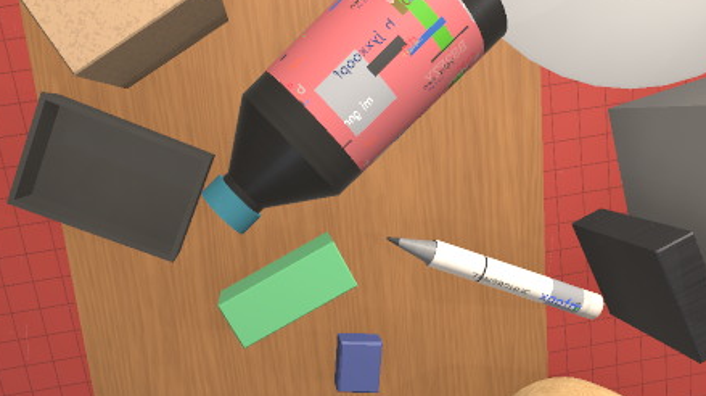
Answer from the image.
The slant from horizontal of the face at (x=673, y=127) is 90 deg.
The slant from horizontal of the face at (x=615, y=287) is 90 deg.
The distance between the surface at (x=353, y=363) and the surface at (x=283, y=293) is 6.3 cm.
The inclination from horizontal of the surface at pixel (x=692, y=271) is 0 deg.
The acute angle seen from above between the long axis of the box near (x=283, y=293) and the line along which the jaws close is 31 deg.
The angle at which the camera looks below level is 79 deg.
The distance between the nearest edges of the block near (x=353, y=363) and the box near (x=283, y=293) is 2.9 cm.
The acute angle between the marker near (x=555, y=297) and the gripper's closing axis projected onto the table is 17 deg.
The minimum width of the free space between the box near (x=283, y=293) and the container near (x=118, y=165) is 3.3 cm.
